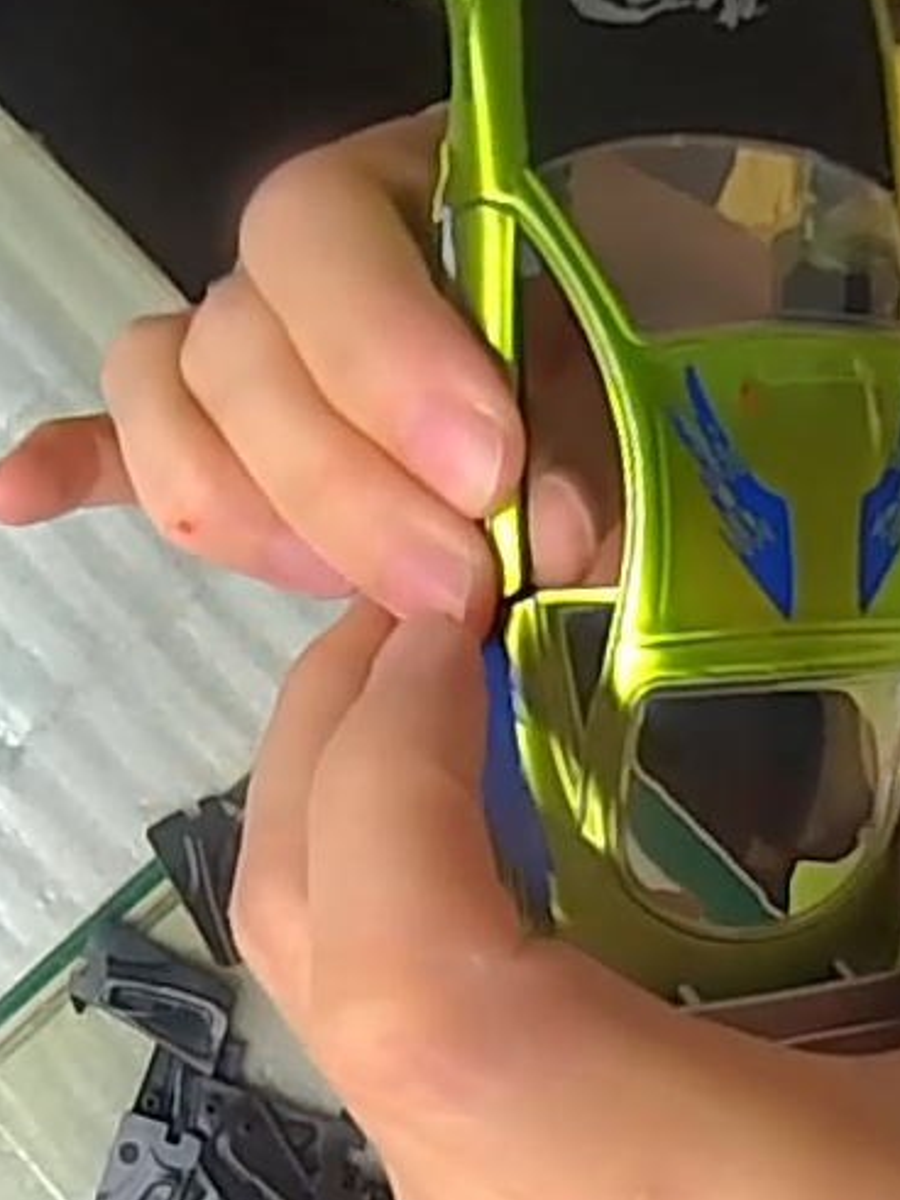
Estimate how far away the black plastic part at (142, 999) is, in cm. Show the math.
Endpoints: (82, 959), (232, 1036)
True size ~ 3.3 cm
Size in pixels = sqrt((232 - 82)**2 + (1036 - 959)**2) = 169 px
Focal length ~ 1390 px
Distance = focal length * true size / size in pixels = 1390 * 3.3 / 169 = 27.1 cm
